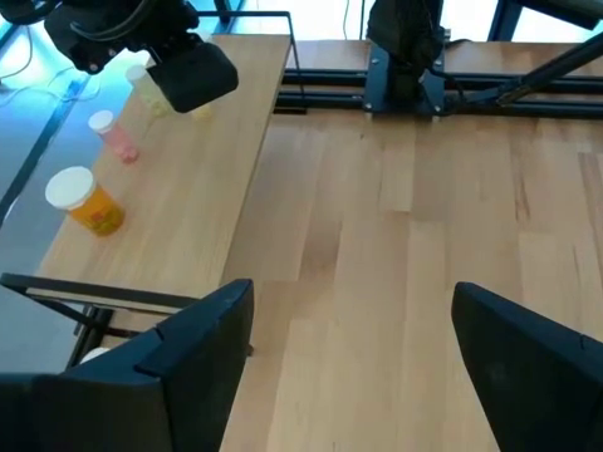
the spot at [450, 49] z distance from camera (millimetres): 728
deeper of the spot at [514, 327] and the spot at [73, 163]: spot at [73, 163]
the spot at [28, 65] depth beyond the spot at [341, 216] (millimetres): 1720
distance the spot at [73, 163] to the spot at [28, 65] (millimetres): 900
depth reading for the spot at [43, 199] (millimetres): 1775
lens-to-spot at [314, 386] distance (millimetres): 471
